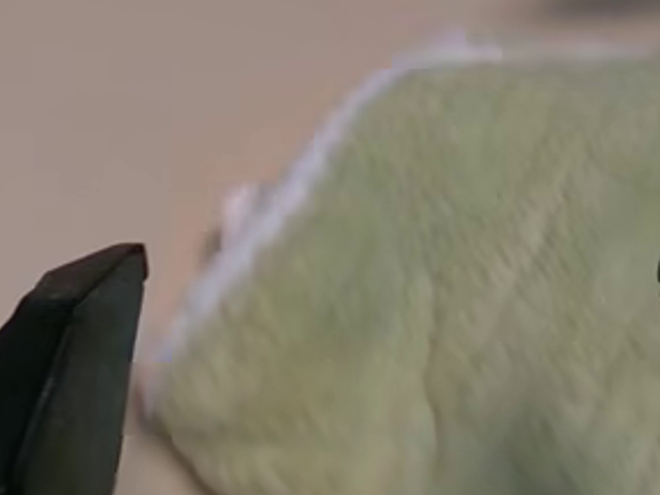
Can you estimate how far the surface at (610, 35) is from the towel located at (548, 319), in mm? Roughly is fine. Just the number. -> 148
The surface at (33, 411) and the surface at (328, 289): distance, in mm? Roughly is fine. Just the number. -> 117
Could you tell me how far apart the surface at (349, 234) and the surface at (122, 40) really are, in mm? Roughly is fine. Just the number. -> 118
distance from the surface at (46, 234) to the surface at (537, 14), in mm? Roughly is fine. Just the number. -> 182
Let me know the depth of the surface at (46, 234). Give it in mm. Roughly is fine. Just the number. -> 220
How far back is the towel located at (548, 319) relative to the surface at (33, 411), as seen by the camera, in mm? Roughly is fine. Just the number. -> 110
